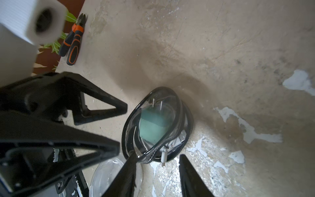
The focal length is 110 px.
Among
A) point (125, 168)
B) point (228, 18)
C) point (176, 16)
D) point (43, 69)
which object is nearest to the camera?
point (125, 168)

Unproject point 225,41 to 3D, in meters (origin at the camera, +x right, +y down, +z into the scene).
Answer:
(0.096, -0.074, 0.153)

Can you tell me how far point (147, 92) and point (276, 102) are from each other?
0.570 feet

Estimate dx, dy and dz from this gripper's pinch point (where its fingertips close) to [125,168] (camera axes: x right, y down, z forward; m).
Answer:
(-0.022, -0.006, -0.019)

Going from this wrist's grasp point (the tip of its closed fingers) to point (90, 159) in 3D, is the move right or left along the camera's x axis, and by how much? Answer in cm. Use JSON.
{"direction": "left", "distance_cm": 5.9}

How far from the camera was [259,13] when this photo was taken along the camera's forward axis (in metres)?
0.14

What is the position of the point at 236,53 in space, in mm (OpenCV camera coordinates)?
(105, -55, 146)

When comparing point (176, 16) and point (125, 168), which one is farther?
point (176, 16)

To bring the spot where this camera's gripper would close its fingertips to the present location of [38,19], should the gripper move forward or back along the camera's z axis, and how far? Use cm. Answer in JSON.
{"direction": "back", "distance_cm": 1.9}

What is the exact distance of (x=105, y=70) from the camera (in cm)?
27.9

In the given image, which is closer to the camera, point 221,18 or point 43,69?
point 221,18

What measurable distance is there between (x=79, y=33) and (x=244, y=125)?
18.47 inches

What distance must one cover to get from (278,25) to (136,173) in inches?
10.90

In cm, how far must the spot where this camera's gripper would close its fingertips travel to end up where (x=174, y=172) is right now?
9.4

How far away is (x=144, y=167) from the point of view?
0.19 m

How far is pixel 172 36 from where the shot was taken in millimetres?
195

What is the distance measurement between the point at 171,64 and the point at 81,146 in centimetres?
16.1

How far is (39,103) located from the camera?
9.9cm

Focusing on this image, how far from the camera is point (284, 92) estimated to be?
4.71 inches

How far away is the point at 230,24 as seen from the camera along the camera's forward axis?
0.503ft

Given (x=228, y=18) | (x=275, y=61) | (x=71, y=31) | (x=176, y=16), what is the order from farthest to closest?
(x=71, y=31), (x=176, y=16), (x=228, y=18), (x=275, y=61)

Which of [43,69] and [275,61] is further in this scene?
[43,69]

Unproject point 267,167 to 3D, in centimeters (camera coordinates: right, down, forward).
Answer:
(12.0, 7.0, 12.0)

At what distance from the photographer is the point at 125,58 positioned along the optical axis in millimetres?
248

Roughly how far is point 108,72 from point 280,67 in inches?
11.74

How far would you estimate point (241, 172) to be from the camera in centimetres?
12.9

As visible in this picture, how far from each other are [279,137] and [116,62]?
0.29m
